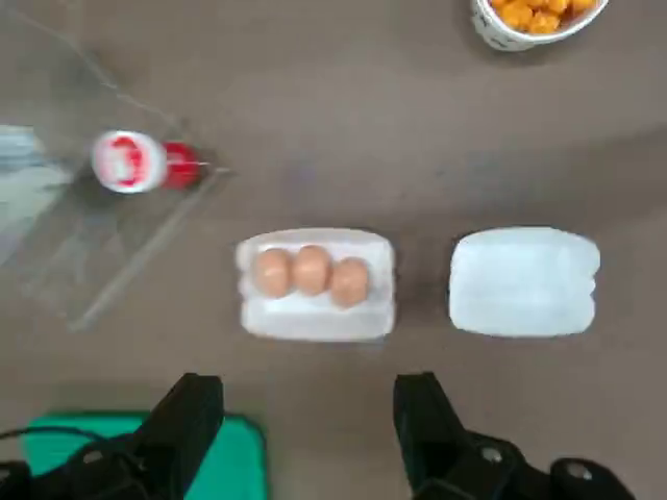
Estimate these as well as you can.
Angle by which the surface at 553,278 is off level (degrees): 8°
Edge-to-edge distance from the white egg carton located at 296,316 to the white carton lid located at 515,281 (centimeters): 5.9 centimeters
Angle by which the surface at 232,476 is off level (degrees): 5°
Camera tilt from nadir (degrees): 13°
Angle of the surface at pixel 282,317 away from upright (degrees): 66°
